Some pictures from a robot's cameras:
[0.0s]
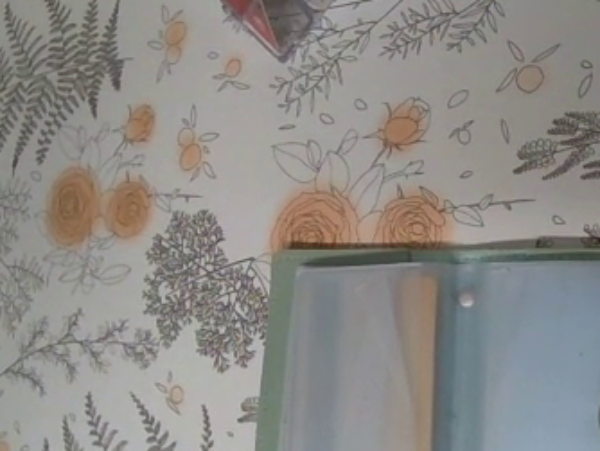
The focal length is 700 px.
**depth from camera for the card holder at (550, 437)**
around 7.7 in

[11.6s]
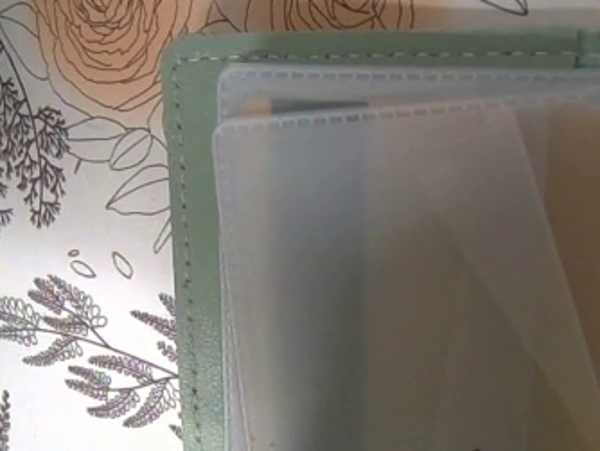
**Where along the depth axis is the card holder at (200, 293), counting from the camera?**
around 4.7 in

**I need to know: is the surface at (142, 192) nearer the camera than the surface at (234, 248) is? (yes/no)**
no

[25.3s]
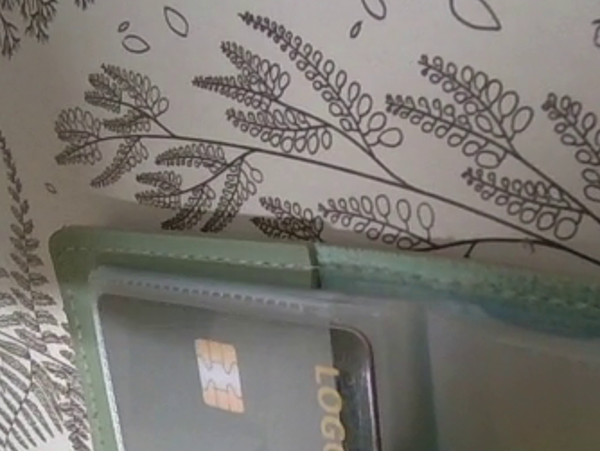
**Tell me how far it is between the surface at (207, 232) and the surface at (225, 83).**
around 0.9 in

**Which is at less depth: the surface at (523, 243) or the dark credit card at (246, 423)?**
the surface at (523, 243)

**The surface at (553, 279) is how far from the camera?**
around 3.0 in

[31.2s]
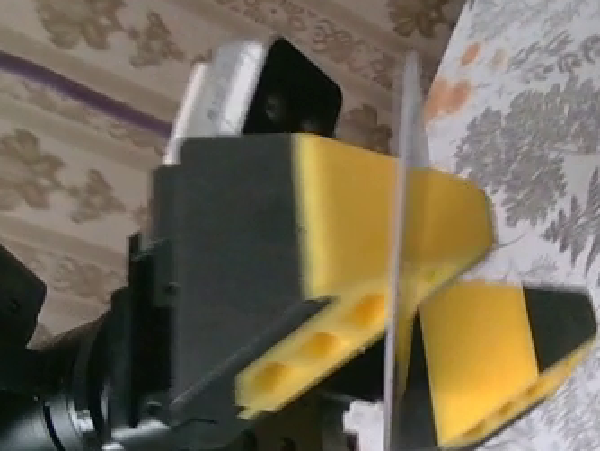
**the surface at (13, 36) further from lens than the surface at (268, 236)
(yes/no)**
yes

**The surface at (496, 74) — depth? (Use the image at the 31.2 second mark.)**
around 21.4 in

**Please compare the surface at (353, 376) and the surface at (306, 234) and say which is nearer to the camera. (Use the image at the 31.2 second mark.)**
the surface at (306, 234)

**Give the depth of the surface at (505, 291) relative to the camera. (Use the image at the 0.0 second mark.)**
around 8.3 in

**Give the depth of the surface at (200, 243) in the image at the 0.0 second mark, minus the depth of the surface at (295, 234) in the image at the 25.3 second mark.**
8.0 in

